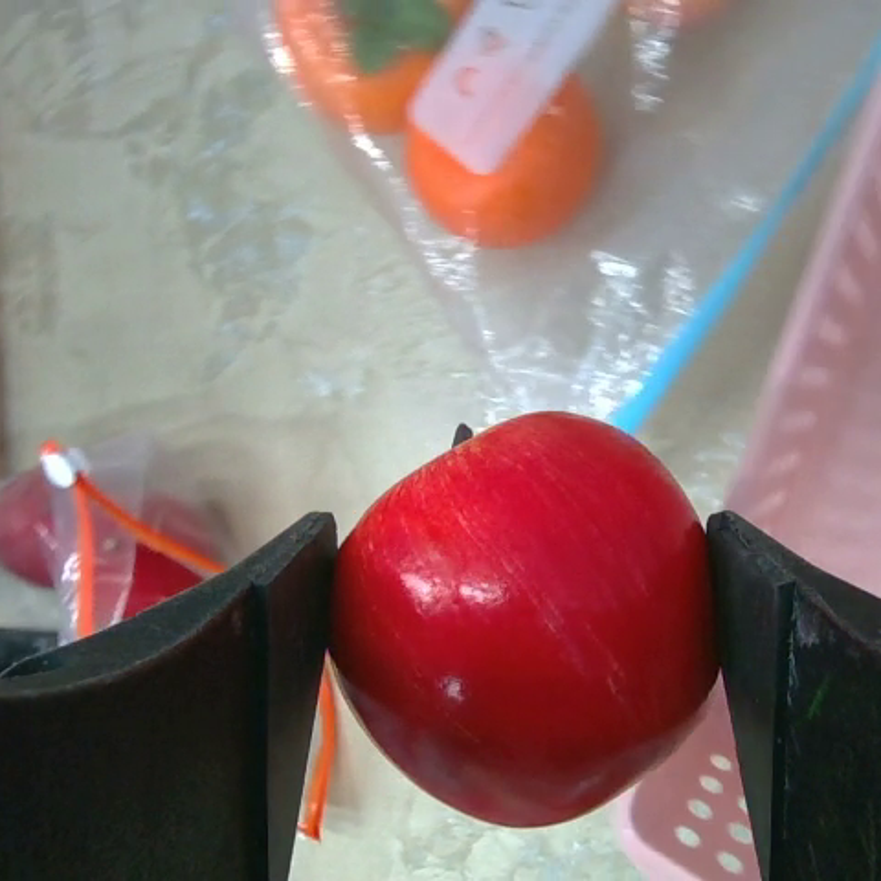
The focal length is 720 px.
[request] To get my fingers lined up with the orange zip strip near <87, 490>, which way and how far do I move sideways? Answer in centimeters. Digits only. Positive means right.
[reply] -19.5
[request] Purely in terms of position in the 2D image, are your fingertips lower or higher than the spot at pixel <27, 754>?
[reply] higher
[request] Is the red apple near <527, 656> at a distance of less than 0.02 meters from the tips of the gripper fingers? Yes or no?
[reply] no
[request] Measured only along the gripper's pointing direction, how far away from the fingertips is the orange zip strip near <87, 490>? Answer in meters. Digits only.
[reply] 0.103
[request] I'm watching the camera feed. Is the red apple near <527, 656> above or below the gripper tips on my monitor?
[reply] below
